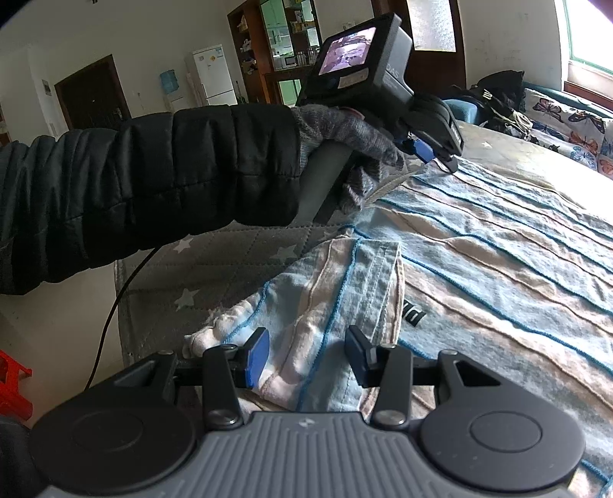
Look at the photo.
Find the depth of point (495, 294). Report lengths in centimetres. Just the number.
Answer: 17.5
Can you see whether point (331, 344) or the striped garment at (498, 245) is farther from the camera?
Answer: striped garment at (498, 245)
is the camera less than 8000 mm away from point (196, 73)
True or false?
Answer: true
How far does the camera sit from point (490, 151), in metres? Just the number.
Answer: 0.366
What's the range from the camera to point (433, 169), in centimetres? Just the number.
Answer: 30.8
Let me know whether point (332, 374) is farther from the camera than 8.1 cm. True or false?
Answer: true
